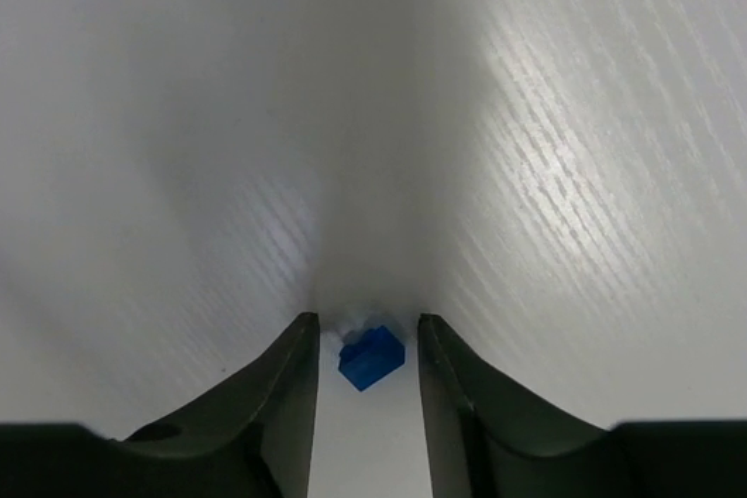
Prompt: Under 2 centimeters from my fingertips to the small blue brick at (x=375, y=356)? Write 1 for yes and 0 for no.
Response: 1

